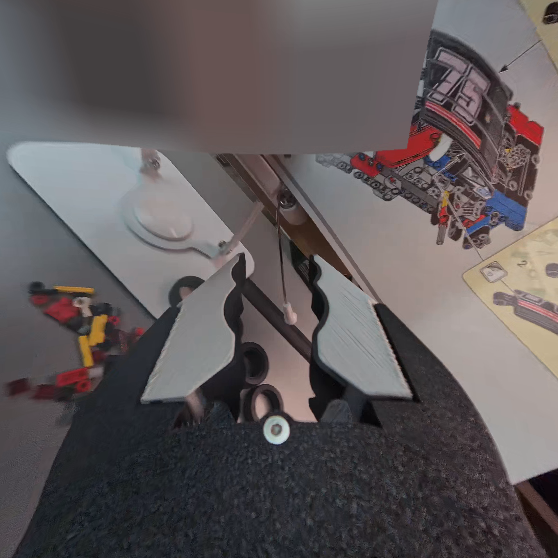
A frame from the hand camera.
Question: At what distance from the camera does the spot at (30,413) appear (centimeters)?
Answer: 14.2 cm

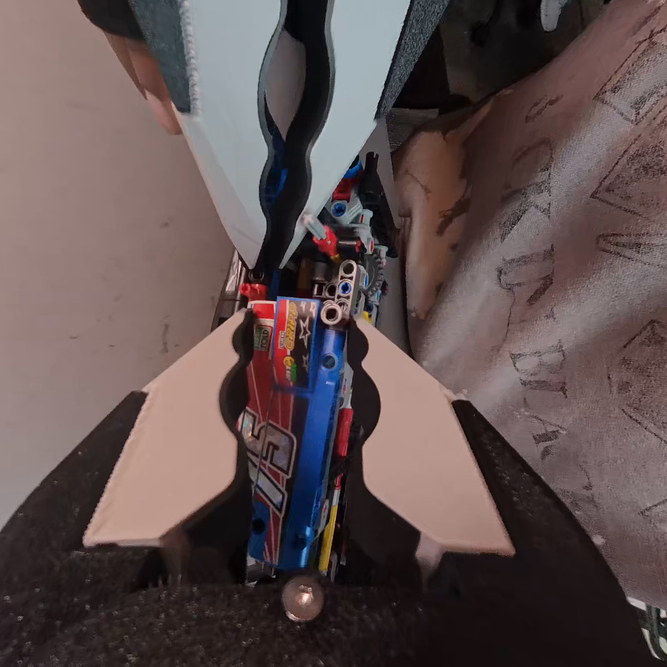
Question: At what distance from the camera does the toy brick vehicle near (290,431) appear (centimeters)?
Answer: 13.6 cm

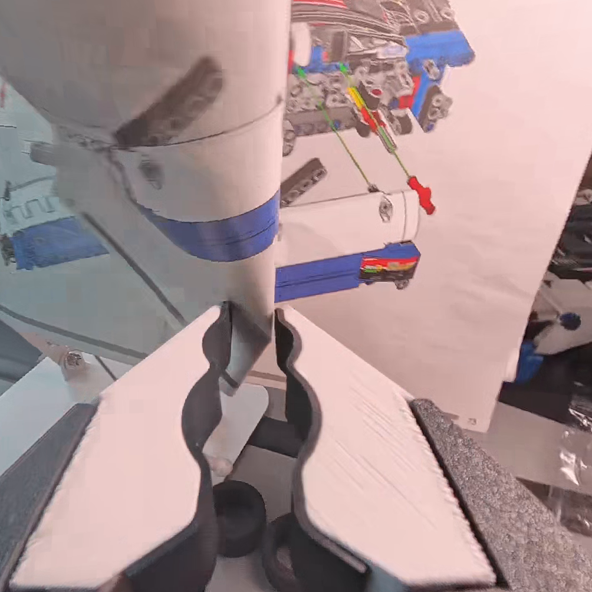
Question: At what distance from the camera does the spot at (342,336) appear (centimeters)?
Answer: 17.7 cm

